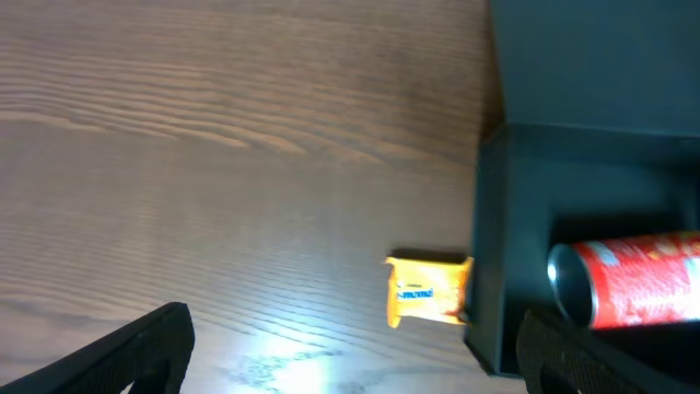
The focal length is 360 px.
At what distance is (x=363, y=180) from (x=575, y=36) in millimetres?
222

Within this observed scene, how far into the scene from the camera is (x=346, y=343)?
331 millimetres

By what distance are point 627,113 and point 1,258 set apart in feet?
1.94

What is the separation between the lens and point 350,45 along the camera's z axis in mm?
361

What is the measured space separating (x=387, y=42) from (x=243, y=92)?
15.6cm

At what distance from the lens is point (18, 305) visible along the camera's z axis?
1.185ft

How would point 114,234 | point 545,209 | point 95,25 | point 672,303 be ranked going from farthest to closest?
point 95,25 → point 114,234 → point 545,209 → point 672,303

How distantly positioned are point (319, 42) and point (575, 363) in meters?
0.36

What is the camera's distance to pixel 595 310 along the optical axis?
0.25 m

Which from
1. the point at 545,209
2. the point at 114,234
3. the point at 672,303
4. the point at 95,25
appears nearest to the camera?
the point at 672,303

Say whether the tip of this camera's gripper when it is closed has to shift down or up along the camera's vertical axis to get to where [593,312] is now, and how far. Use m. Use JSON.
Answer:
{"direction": "down", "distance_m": 0.049}

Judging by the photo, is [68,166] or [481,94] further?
[68,166]

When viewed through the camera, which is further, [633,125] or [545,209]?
[545,209]

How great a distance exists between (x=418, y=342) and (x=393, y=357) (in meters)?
0.03

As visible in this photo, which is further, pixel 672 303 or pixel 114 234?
pixel 114 234

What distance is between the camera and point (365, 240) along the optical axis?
0.34 meters

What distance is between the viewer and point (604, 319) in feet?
0.82

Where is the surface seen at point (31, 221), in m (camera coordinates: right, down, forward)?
(-0.338, 0.025, 0.370)

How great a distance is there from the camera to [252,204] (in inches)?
13.85

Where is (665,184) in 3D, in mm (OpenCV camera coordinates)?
(285, -12, 320)

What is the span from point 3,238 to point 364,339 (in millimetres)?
391

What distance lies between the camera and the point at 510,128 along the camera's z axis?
0.866 ft

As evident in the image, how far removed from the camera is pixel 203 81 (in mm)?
370

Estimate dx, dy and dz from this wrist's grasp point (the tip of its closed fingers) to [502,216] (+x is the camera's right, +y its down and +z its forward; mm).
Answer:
(112, -20, 167)

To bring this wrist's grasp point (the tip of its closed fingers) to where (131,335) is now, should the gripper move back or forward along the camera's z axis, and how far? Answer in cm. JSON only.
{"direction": "back", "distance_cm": 2.3}

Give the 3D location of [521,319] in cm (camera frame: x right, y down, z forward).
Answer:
(15.2, 10.9, 31.8)

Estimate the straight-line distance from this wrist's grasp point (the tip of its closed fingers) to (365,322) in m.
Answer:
0.25
